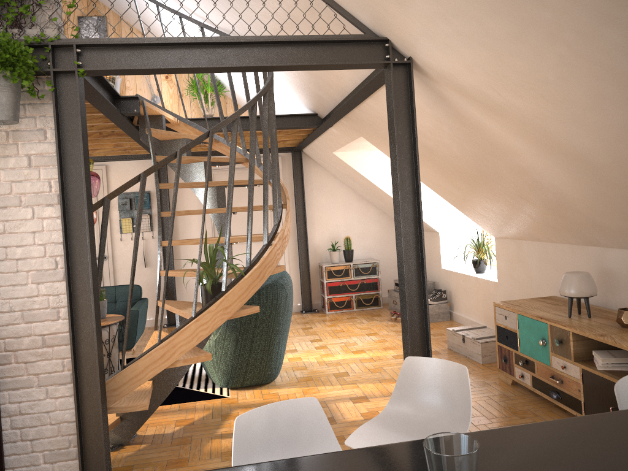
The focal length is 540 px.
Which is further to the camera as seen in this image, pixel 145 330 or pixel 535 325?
pixel 145 330

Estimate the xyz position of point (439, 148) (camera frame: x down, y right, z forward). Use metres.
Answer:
(-0.51, 1.00, 4.34)

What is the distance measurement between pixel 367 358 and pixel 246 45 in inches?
133

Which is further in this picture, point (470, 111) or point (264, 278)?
point (264, 278)

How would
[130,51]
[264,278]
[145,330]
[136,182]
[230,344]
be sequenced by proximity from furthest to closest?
[145,330] > [230,344] > [264,278] > [136,182] > [130,51]

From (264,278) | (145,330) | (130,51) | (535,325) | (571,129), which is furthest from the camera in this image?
(145,330)

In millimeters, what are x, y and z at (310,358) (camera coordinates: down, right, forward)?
(1476, -40, 5493)

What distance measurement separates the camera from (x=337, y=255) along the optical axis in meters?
7.77

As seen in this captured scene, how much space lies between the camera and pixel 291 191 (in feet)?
26.3

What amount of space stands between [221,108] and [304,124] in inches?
36.8

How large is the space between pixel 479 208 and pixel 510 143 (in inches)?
66.7

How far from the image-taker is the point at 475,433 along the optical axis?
1385 millimetres

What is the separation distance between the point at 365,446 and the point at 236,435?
1.82 ft

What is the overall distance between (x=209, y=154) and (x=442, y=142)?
71.3 inches

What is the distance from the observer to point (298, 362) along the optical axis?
212 inches

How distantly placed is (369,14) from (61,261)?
223cm

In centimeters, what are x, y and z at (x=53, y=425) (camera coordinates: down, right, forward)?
(118, -144, 301)

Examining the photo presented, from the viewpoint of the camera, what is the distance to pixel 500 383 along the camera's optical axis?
14.4 feet

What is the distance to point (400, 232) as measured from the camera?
3.28 metres

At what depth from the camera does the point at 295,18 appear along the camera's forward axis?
3.84 m

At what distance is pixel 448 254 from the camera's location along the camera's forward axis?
7082 millimetres

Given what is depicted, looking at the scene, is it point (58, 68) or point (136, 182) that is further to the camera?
point (136, 182)

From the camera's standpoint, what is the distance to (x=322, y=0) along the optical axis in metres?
3.25
